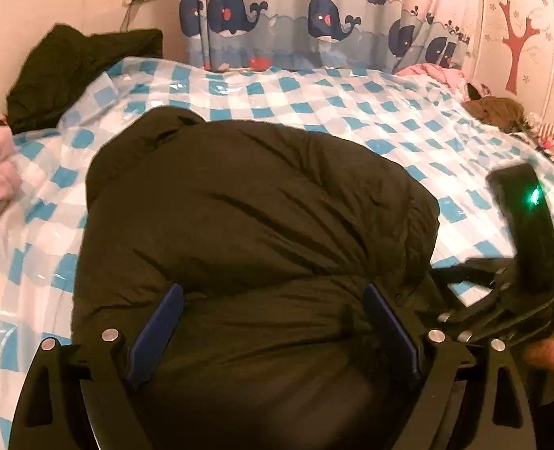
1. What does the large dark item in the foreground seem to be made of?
It seems to be made of soft, wrinkled fabric.
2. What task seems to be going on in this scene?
Something like a dark garment seems to be getting handled or folded on a bed.
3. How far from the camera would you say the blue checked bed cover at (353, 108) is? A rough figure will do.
628 millimetres
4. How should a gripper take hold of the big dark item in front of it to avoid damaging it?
Pinch an edge gently
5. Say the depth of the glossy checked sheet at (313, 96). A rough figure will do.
639 millimetres
